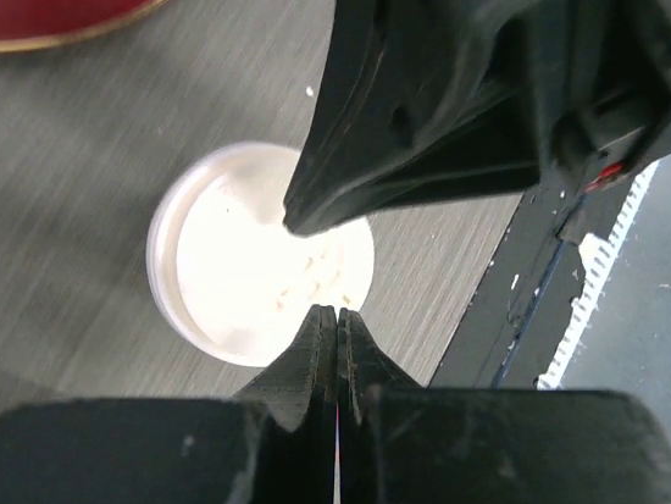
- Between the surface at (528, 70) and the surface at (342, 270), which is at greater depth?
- The surface at (342, 270).
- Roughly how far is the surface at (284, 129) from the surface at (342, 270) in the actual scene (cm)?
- About 14.6 centimetres.
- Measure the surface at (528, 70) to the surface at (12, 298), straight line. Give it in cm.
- About 26.8 centimetres.
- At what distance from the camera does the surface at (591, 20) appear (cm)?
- About 8.3 centimetres.
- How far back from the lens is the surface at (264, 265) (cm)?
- About 18.1 centimetres.
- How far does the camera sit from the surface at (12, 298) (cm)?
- About 25.0 centimetres.
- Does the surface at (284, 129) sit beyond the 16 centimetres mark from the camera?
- Yes.
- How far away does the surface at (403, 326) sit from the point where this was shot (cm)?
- About 34.9 centimetres.
